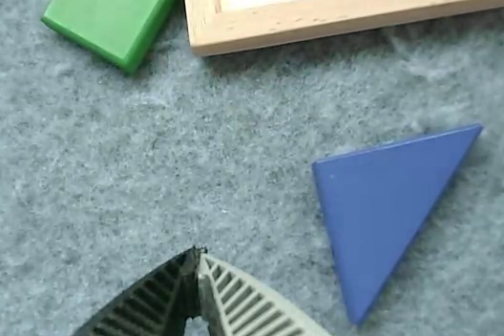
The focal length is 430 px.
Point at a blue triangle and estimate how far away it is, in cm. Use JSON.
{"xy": [379, 192], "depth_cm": 11.8}
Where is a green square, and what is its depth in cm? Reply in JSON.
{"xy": [112, 10], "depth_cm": 13.5}
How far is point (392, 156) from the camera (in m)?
0.118
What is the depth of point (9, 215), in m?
0.147
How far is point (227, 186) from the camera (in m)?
0.135
